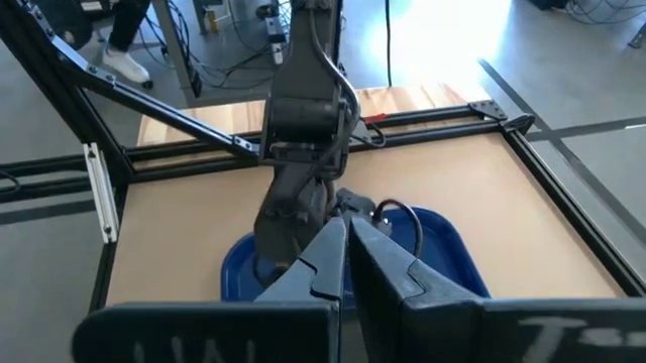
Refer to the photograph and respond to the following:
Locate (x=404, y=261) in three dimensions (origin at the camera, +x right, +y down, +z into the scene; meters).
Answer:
(0.019, 0.018, 0.074)

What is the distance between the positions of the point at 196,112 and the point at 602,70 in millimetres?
2819

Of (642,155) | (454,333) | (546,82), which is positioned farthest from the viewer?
(546,82)

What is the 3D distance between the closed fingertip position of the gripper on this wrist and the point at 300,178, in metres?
0.17

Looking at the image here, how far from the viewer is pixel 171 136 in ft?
2.11

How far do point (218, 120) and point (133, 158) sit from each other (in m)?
0.18

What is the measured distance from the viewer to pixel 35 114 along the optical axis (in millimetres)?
2032

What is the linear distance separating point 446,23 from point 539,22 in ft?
2.59

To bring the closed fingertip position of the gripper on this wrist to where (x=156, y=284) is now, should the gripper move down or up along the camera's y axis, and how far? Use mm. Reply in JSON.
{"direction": "down", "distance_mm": 130}

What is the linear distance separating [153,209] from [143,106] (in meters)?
0.18

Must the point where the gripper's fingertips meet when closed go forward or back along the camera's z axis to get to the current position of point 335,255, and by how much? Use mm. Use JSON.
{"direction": "back", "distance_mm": 32}

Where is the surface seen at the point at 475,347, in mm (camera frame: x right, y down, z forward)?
(19, 20, 39)

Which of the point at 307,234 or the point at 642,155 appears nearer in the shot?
the point at 307,234

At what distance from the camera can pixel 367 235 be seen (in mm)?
90

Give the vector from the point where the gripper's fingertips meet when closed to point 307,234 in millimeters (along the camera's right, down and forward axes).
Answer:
(-21, 25, 153)

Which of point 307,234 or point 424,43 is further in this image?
point 424,43

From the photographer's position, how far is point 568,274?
483 millimetres

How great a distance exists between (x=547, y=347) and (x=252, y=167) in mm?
588

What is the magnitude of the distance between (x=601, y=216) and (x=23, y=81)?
139.44 inches

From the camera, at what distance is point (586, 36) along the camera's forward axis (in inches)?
101.37

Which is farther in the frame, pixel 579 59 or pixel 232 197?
pixel 579 59

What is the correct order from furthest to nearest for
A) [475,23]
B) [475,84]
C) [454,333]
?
[475,23] > [475,84] > [454,333]

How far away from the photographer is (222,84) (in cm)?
181.9

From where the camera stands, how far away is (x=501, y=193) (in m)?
0.57

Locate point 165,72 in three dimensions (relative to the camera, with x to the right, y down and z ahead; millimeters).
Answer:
(-988, -687, 2071)

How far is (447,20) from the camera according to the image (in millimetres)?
2708

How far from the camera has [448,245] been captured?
504mm
